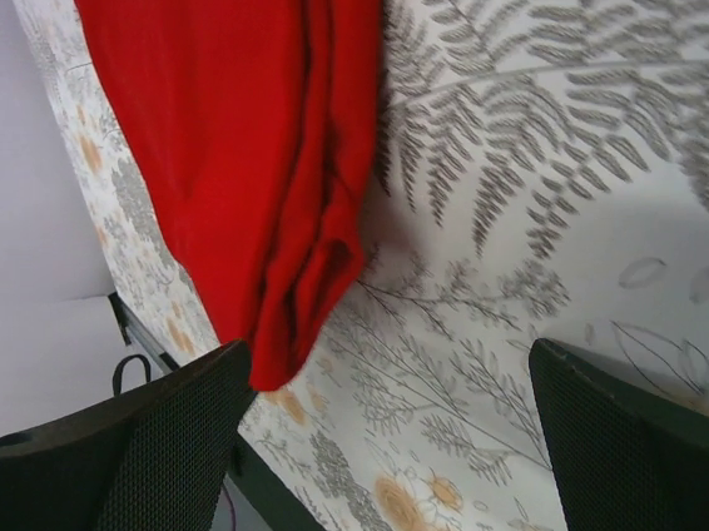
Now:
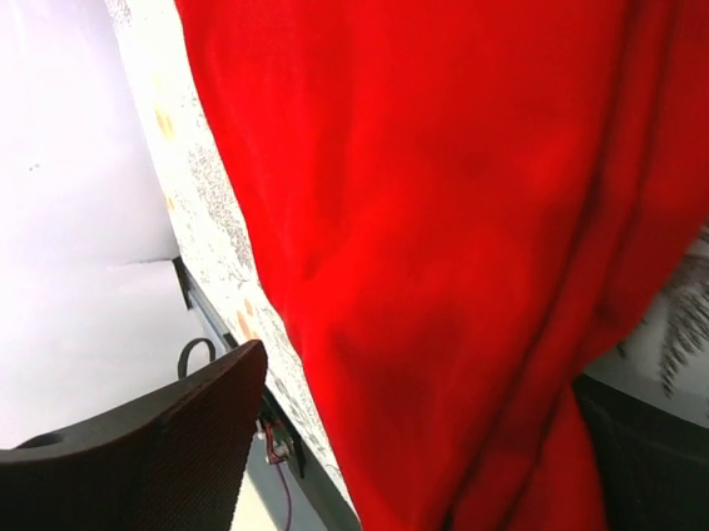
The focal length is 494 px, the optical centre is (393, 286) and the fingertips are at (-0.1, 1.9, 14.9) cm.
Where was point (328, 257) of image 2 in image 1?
[201, 177]
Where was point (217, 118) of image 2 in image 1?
[115, 94]
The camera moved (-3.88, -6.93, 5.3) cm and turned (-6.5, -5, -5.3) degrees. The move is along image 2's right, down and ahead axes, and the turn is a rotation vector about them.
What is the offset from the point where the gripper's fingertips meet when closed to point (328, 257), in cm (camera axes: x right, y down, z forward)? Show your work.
Same point in image 1: (201, 177)
Lens distortion: small
Without the rotation = (201, 177) rotated by (6.5, 5, 5.3) degrees = (257, 105)
Shift in y = 105 − 257 = -152 px
Pixels from centre = 105 − 286 = -181 px
Depth = (focal length × move down − pixels from centre × move ahead) ÷ shift = (494 × (-6.93) − (-181) × 5.3) ÷ (-152) = (-3423.42 − (-959.3)) ÷ (-152) = -2464.12 ÷ (-152) = 16.2 cm
Right of the camera = (x − centre x) × depth ÷ focal length = (328 − 393) × 16.2 ÷ 494 = -2.1 cm
Down from the camera = (y − centre y) × depth ÷ focal length = (257 − 286) × 16.2 ÷ 494 = -1.0 cm
Offset = (right, down, depth) − fingertips = (-2.1, -1.0, 16.2) − (-0.1, 1.9, 14.9) = (-2.0, -2.9, 1.3) cm
If I closed now, would that point be between the fingertips? no
